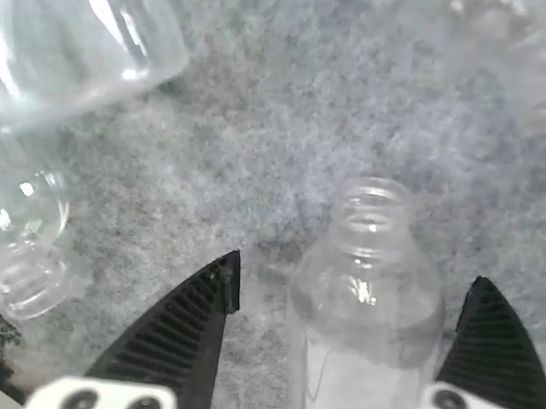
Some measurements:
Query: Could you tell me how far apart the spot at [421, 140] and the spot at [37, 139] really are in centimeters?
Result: 12.0
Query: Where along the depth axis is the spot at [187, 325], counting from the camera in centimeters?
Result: 9.8
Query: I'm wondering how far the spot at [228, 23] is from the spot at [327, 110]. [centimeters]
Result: 3.7
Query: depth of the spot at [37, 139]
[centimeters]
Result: 12.3
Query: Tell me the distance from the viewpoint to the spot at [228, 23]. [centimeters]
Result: 10.7
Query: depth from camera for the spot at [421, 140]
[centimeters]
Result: 11.7
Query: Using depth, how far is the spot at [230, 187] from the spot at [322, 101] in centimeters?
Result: 4.0
